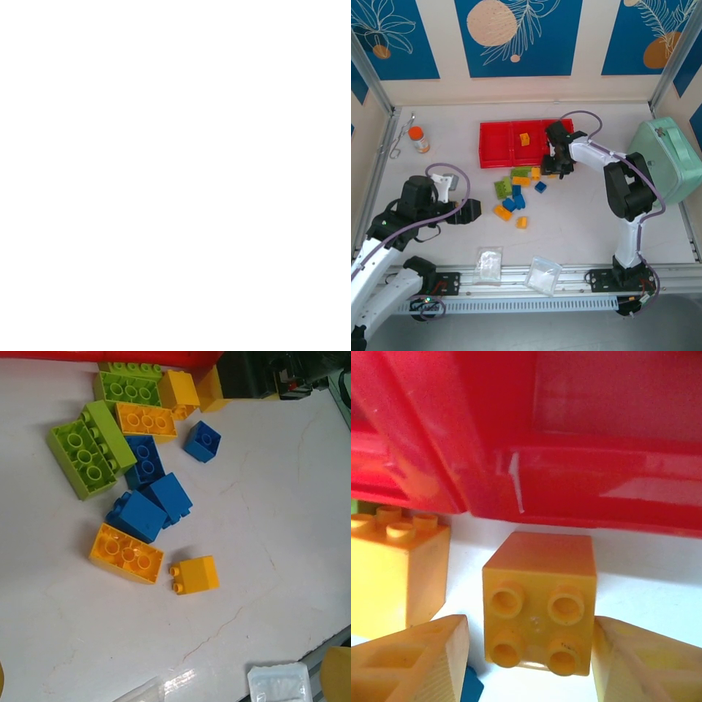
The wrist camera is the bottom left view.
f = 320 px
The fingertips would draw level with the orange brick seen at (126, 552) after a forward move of 178 millimetres.
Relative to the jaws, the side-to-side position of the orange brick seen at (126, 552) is 27 millimetres left.
